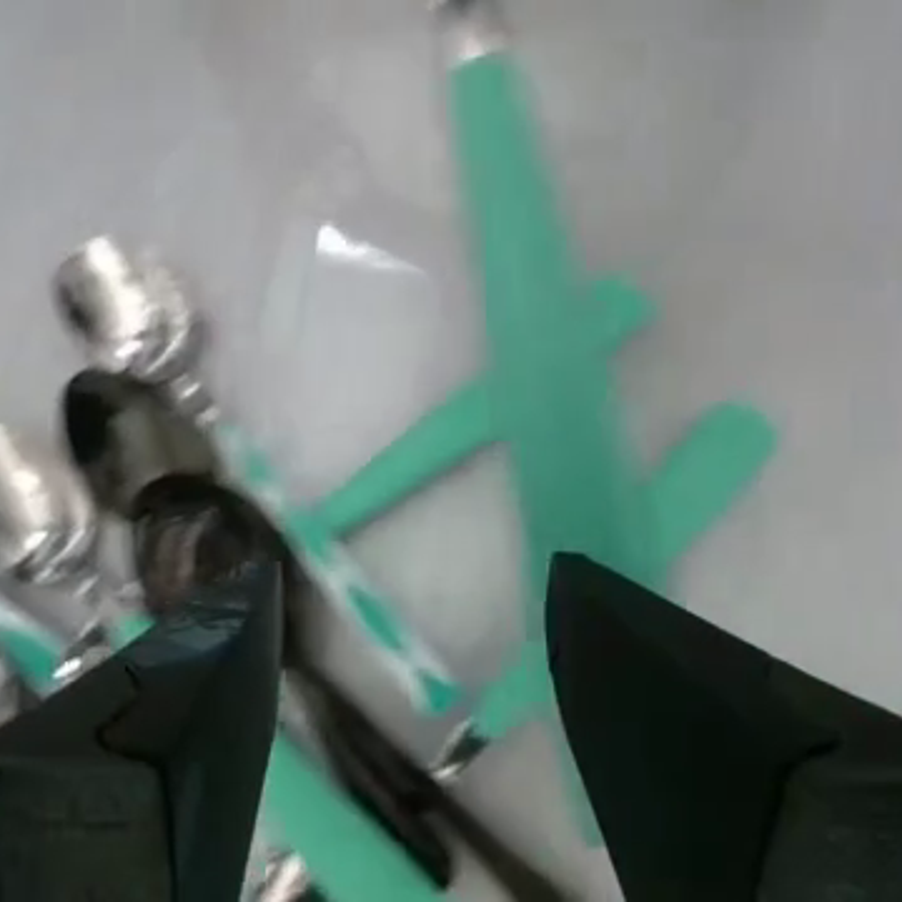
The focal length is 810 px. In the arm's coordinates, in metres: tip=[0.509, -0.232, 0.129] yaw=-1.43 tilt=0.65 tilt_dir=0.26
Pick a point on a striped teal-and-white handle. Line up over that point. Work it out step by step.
Striped teal-and-white handle: at (412, 662)
Where the gripper would land: (412, 651)
Offset right in the picture ≈ 0.001 m
Offset up in the picture ≈ -0.003 m
Picture right, in the arm's axes = (cos(yaw), sin(yaw)) = (cos(-1.43), sin(-1.43)) = (0.140, -0.990)
Picture up, in the arm's axes = (-sin(yaw), cos(yaw)) = (0.990, 0.140)
Move = offset right * picture right + offset up * picture up = 0.001 * (0.140, -0.990) + (-0.003) * (0.990, 0.140) = (-0.003, -0.001) m
Target = tip + move = (0.509, -0.232) + (-0.003, -0.001) = (0.506, -0.233) m
Length of the move = sqrt((-0.003)^2 + (-0.001)^2) = 0.003 m
Lined up before the move (within 0.02 m)? 0.003 < 0.02, so yes
